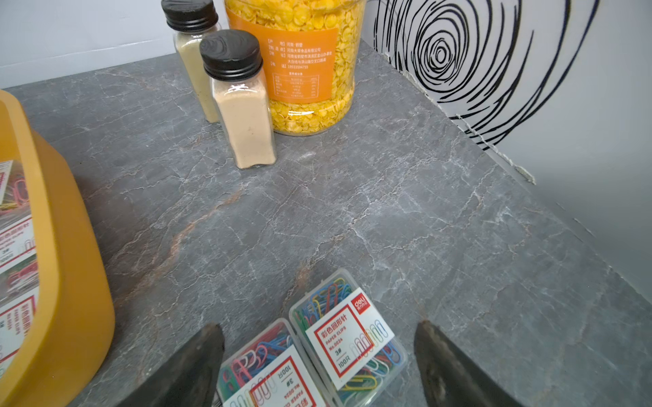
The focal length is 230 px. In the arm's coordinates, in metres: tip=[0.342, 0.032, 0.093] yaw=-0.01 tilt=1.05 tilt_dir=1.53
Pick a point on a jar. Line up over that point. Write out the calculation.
Jar: at (306, 33)
Where the gripper would land: (316, 343)
Offset right in the picture ≈ -0.013 m
Offset up in the picture ≈ 0.193 m
Picture right, in the arm's axes = (cos(yaw), sin(yaw)) = (cos(-0.01), sin(-0.01)) = (1.000, -0.010)
Picture up, in the arm's axes = (-sin(yaw), cos(yaw)) = (0.010, 1.000)
Move = offset right · picture right + offset up · picture up = -0.013 · (1.000, -0.010) + 0.193 · (0.010, 1.000) = (-0.011, 0.193) m
Target = tip + move = (0.342, 0.032) + (-0.011, 0.193) = (0.331, 0.225) m
Distance to move = √((-0.011)² + 0.193²) = 0.193 m
Lined up already (within 0.02 m)? 0.193 ≥ 0.02, so no
